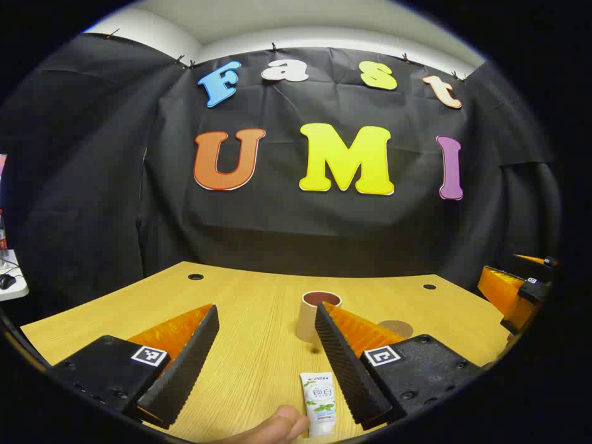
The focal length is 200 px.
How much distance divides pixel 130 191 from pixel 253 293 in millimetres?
636

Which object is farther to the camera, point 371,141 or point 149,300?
point 371,141

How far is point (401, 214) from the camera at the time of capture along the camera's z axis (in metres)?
0.65

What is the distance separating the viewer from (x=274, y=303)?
431 mm

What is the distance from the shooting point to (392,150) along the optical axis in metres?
0.64

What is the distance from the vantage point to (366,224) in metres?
0.66

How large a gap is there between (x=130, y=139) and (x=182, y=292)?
2.248 ft

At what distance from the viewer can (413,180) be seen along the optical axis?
630 mm

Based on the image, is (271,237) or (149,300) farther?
(271,237)

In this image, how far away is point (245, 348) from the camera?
0.26 meters

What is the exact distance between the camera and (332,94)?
660mm

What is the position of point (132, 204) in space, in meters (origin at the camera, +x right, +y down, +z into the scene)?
(-0.627, -0.084, 0.586)

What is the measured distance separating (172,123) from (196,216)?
469 mm

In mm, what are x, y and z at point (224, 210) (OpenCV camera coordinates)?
(-251, -47, 670)

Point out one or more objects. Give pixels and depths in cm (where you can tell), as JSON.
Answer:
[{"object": "white toothpaste tube", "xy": [319, 401]}, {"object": "beige cup", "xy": [306, 325], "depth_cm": 29.5}, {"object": "brown round coaster", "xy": [397, 329], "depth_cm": 31.7}, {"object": "wooden desktop", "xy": [260, 322], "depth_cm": 34.4}]

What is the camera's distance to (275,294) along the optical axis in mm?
484

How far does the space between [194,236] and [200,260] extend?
0.11 m
